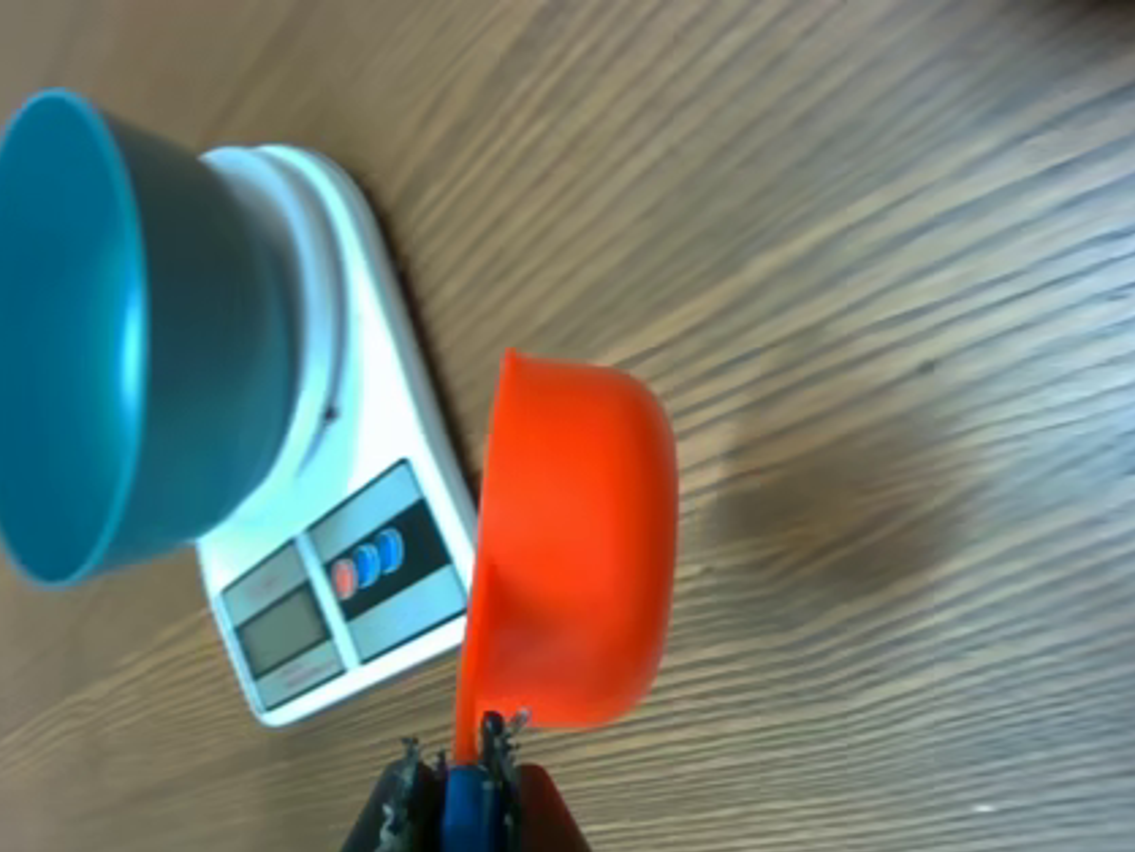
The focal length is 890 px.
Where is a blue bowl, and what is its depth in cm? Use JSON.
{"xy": [183, 416], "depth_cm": 25.9}
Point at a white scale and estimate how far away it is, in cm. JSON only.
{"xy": [340, 557], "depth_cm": 32.2}
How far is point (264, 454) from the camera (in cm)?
30.1
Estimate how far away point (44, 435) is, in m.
0.365
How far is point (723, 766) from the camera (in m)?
0.239
